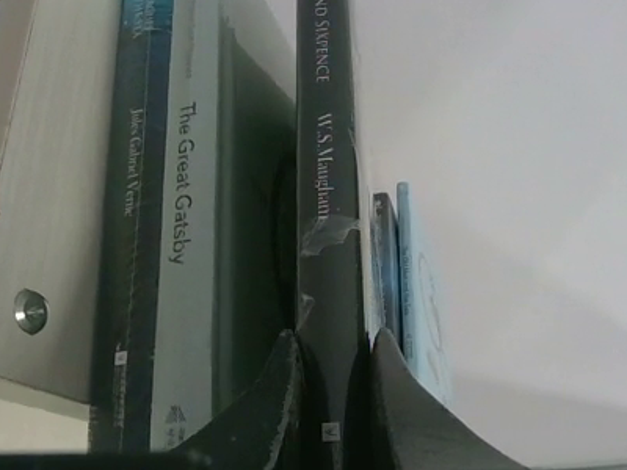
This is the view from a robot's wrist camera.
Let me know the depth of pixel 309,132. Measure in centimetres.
Maybe 16 centimetres.
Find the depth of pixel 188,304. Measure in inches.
Maybe 7 inches.
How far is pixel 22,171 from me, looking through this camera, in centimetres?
Roughly 18 centimetres.
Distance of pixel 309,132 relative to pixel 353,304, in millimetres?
Around 49 millimetres, point to point.
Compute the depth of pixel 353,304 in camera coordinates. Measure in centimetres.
Approximately 13 centimetres.
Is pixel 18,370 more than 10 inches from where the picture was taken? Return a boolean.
False
